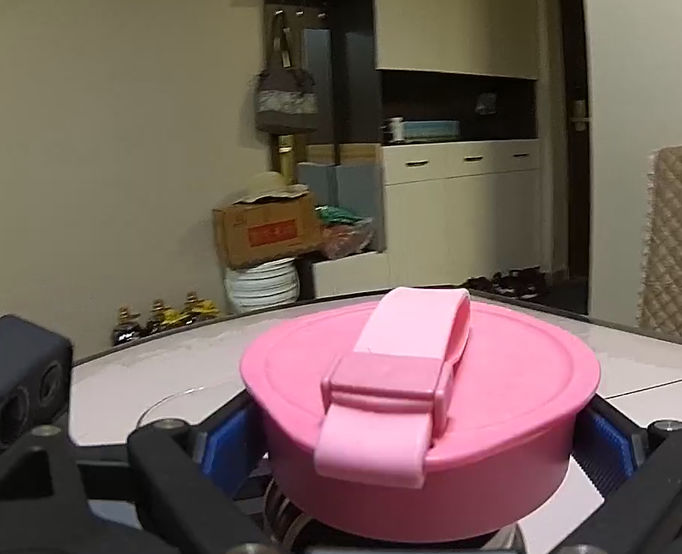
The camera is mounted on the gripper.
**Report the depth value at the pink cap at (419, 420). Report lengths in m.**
0.092 m

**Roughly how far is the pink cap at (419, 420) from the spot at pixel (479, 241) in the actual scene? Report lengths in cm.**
283.3 cm

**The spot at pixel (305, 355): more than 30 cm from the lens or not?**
no

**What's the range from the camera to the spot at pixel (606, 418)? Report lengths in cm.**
10.4 cm

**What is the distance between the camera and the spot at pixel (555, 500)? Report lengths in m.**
0.319 m

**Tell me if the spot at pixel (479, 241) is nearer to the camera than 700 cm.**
yes

